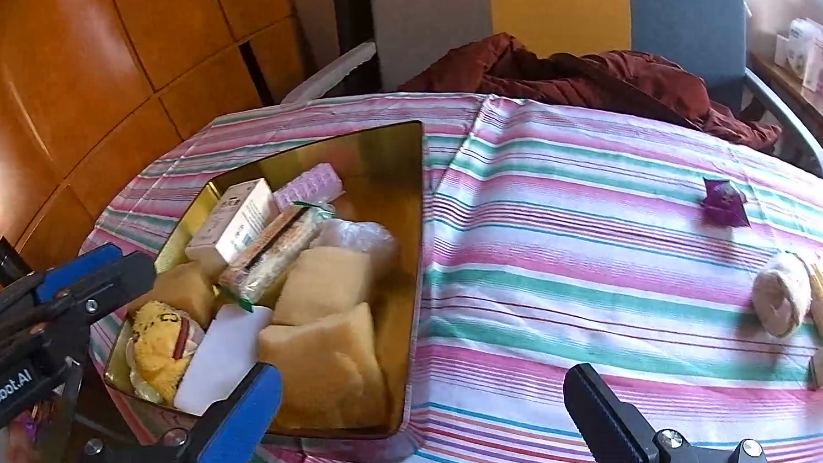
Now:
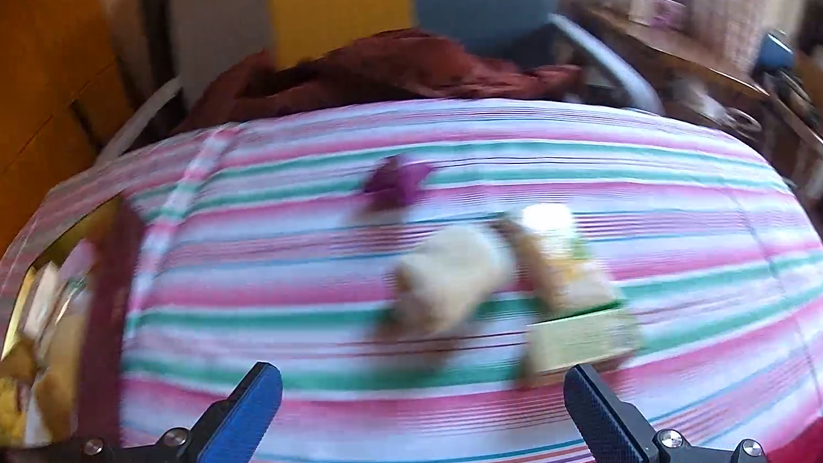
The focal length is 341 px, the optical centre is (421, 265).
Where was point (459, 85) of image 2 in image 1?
[712, 125]
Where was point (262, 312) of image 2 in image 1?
[644, 296]
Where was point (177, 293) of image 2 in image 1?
[525, 256]
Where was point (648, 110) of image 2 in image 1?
out of view
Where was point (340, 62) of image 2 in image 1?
[605, 69]
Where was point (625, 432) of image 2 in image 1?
on the gripper
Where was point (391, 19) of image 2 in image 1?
[609, 37]
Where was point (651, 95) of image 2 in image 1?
out of view
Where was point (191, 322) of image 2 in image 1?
[553, 292]
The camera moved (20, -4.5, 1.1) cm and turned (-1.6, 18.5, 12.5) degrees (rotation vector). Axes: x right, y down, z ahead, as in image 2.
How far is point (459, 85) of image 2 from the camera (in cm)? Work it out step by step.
Same point in image 1: (712, 125)
Lens distortion: too large to triangulate
Depth ~ 43.8 cm
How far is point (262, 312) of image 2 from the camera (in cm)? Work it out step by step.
Same point in image 1: (644, 296)
Lens distortion: too large to triangulate
Depth ~ 22.7 cm
